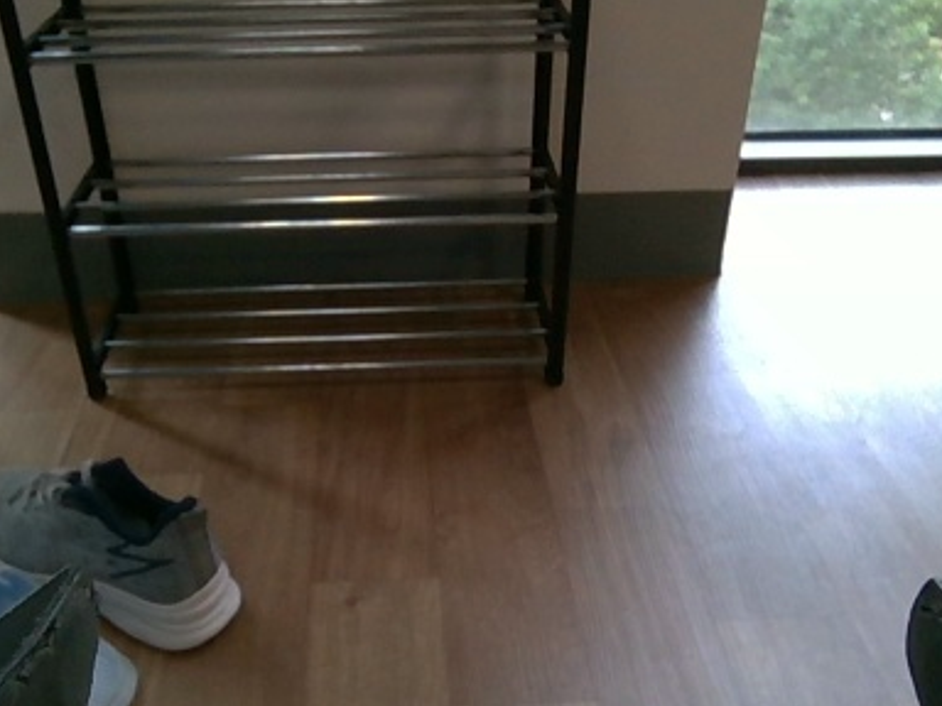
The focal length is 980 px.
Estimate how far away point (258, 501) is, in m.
0.898
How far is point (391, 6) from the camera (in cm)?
104.2
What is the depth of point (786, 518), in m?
0.878
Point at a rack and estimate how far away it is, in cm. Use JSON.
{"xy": [322, 329], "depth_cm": 117.6}
